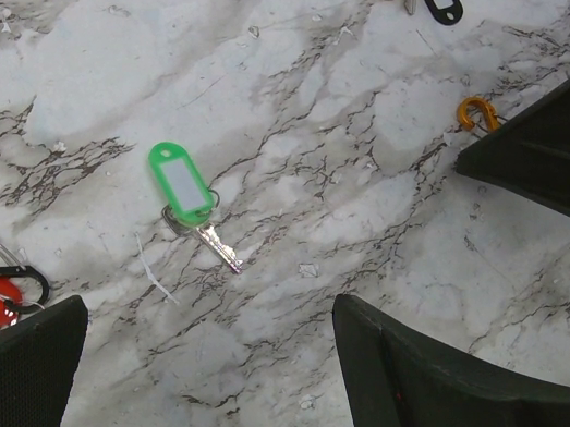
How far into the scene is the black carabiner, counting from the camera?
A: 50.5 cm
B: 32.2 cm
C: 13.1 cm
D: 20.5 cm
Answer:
D
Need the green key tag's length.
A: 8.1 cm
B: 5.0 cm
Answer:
B
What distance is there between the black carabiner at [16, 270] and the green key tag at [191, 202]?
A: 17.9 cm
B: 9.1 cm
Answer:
B
